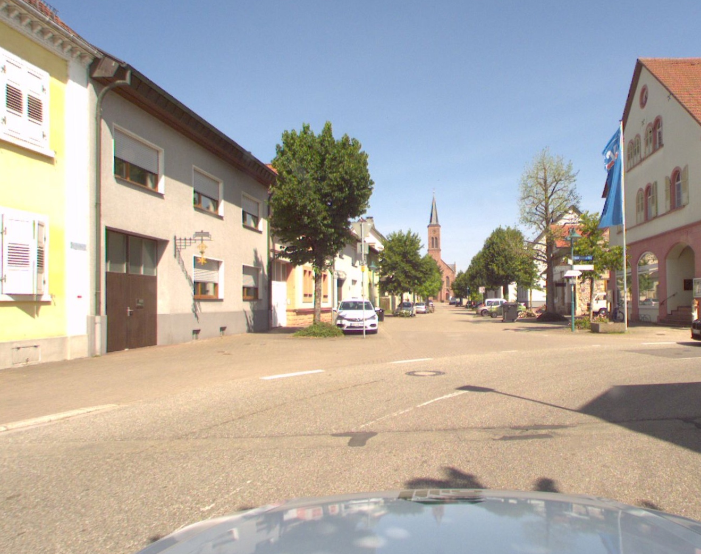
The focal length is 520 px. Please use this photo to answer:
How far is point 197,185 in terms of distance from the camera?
62.6 feet

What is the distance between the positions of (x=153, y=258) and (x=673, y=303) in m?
23.2

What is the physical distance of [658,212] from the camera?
24.6 metres

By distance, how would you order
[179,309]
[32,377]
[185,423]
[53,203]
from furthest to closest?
[179,309]
[53,203]
[32,377]
[185,423]

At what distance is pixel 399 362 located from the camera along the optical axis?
1155 centimetres

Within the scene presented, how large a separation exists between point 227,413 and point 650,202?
88.6 feet

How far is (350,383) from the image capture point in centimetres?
891

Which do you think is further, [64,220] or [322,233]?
[322,233]

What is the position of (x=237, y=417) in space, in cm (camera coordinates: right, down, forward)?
(-135, 174, 670)

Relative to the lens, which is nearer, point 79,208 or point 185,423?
point 185,423

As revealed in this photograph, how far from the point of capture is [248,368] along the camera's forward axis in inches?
444

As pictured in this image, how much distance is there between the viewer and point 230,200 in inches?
836

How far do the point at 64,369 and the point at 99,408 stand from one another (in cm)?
448

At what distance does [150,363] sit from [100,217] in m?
4.08

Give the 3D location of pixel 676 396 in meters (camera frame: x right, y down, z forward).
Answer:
(4.76, 1.72, 6.81)

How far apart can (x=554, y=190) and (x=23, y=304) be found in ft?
94.1

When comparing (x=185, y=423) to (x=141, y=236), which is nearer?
(x=185, y=423)

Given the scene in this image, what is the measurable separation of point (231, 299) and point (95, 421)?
14.4 meters

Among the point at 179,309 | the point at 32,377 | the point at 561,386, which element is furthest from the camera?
the point at 179,309

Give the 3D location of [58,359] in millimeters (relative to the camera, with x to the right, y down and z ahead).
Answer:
(-6261, 1819, 12525)

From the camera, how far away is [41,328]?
12.2m

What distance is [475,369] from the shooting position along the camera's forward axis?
10.2m

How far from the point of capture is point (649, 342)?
1499cm
